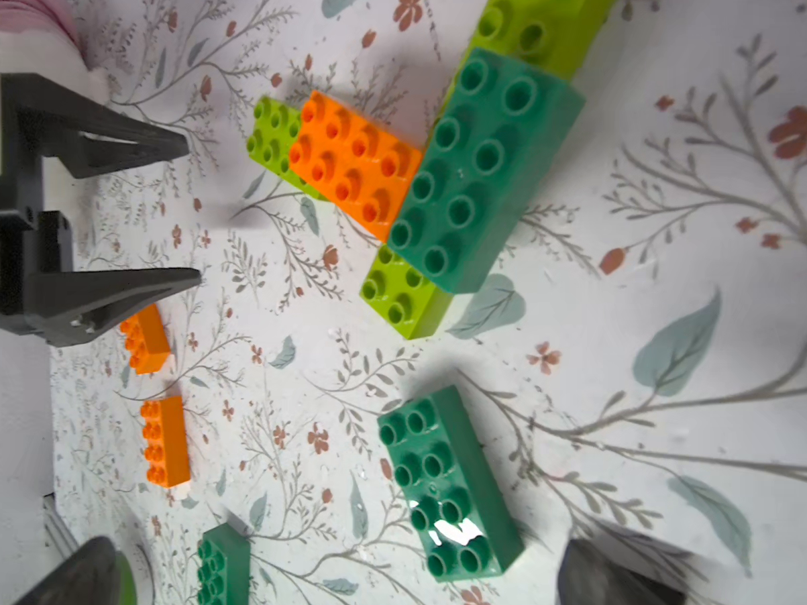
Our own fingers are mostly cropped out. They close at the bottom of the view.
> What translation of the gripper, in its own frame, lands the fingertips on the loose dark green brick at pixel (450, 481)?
Right by 1.6 inches / down by 1.7 inches / forward by 2.6 inches
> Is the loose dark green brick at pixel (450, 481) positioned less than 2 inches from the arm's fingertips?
No
